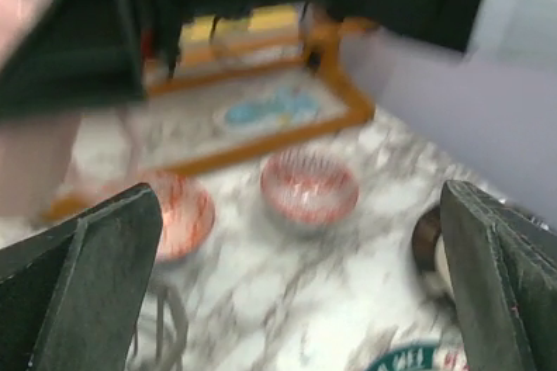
The distance between the camera and the red-patterned bowl near <310, 189> comes out to 0.714 m.
The red-patterned bowl near <310, 189> is roughly 0.119 m across.
